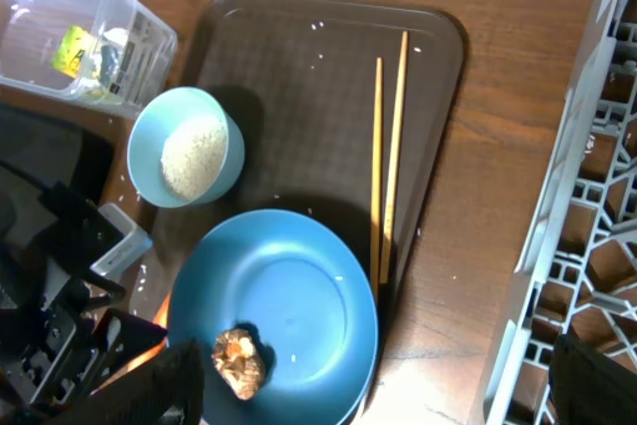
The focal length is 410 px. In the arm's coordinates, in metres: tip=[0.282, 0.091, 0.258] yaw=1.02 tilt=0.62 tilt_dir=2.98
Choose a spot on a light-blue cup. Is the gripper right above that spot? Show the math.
Light-blue cup: pixel (186, 104)
Spot straight below the gripper: (461, 304)
Gap right in the image: about -0.271 m
Gap up in the image: about 0.197 m
Image right, in the arm's axes = (cos(yaw), sin(yaw)) = (cos(1.02), sin(1.02)) = (0.523, 0.852)
Image up, in the arm's axes = (-sin(yaw), cos(yaw)) = (-0.852, 0.523)
Move = gap right * image right + gap up * image up = -0.271 * (0.523, 0.852) + 0.197 * (-0.852, 0.523) = (-0.310, -0.128) m
New position = tip + move = (0.282, 0.091) + (-0.310, -0.128) = (-0.028, -0.037) m
Distance to move = sqrt((-0.310)^2 + (-0.128)^2) = 0.335 m
Lined up (within 0.02 m)? 0.335 >= 0.02, so no
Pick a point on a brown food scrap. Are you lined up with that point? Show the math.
Brown food scrap: pixel (238, 363)
Spot straight below the gripper: (461, 304)
Gap right in the image: about -0.201 m
Gap up in the image: about -0.057 m
Image right, in the arm's axes = (cos(yaw), sin(yaw)) = (cos(1.02), sin(1.02)) = (0.523, 0.852)
Image up, in the arm's axes = (-sin(yaw), cos(yaw)) = (-0.852, 0.523)
Move = gap right * image right + gap up * image up = -0.201 * (0.523, 0.852) + (-0.057) * (-0.852, 0.523) = (-0.057, -0.201) m
New position = tip + move = (0.282, 0.091) + (-0.057, -0.201) = (0.225, -0.110) m
Distance to move = sqrt((-0.057)^2 + (-0.201)^2) = 0.209 m
Lined up (within 0.02 m)? 0.209 >= 0.02, so no
